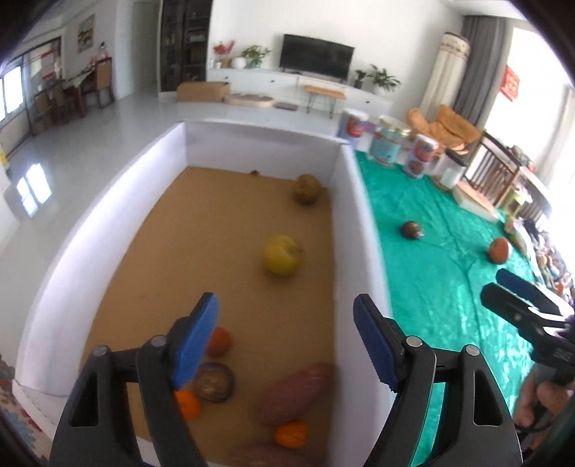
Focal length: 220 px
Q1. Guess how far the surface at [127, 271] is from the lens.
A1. Approximately 0.23 meters.

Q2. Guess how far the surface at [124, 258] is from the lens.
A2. Approximately 0.24 meters.

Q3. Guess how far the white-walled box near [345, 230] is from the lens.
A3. Approximately 0.27 meters.

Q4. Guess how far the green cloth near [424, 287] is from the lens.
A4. Approximately 0.29 meters.

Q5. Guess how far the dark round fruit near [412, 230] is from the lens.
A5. Approximately 0.35 meters.

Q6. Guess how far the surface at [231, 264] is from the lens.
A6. Approximately 0.27 meters.

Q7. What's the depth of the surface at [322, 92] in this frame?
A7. Approximately 2.10 meters.

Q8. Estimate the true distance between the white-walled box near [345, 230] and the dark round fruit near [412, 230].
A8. Approximately 0.17 meters.

